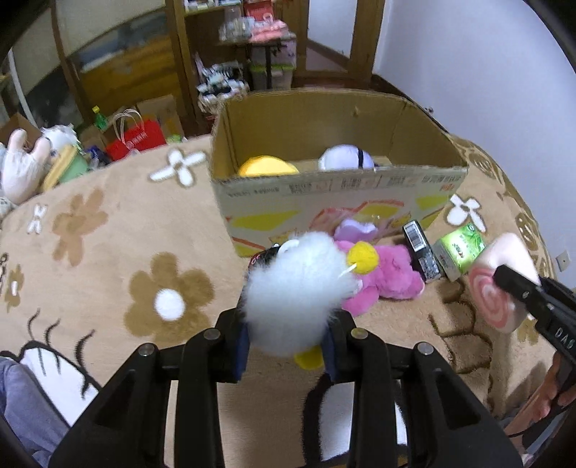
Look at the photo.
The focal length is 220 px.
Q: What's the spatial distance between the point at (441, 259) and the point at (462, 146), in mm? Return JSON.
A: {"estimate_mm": 352}
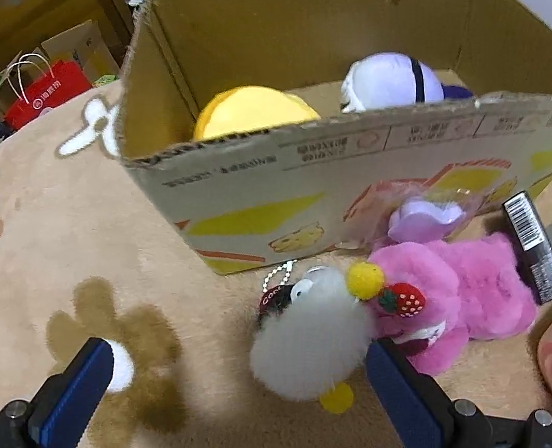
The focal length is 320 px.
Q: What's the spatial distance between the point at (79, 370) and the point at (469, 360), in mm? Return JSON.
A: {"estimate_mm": 189}
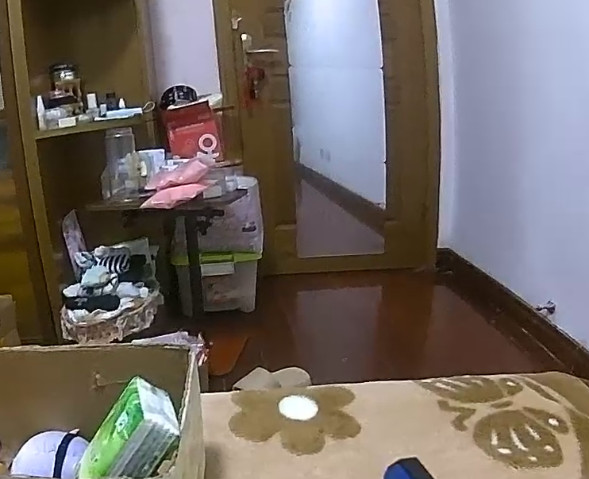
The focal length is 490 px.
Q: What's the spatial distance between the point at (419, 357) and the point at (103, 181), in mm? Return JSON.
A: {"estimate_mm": 1090}
